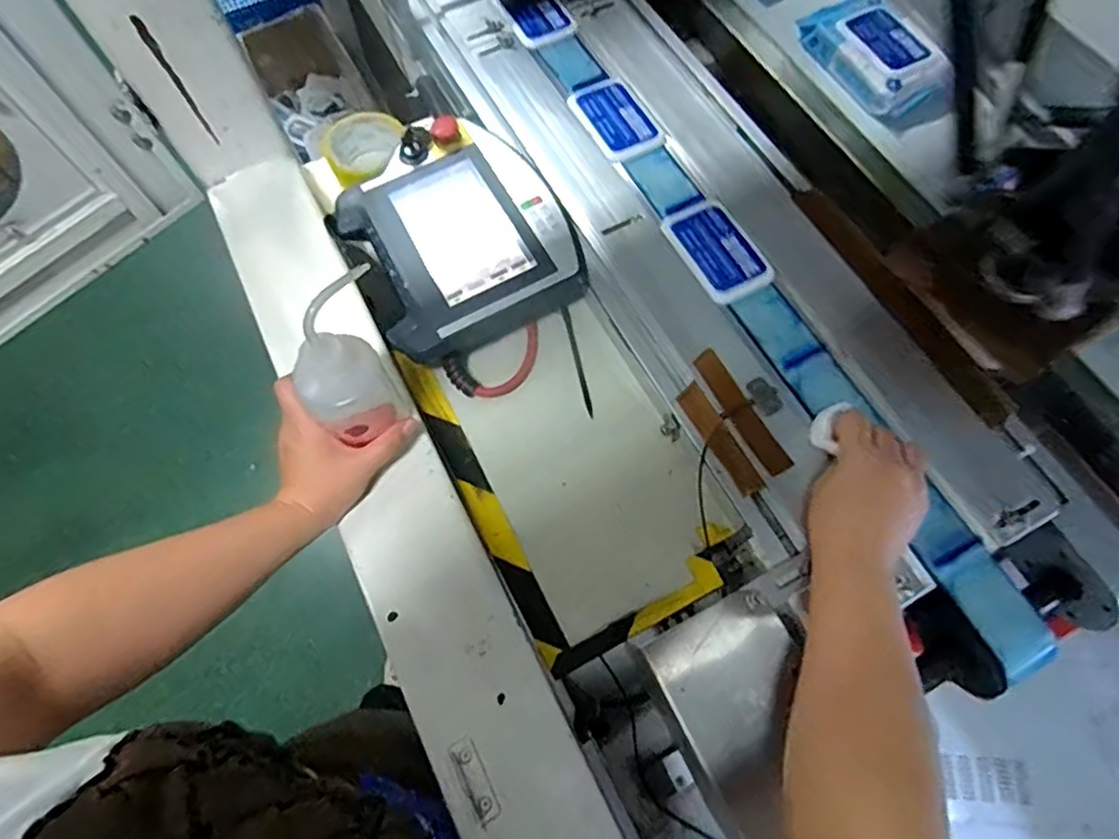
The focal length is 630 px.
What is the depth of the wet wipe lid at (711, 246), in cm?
62.1
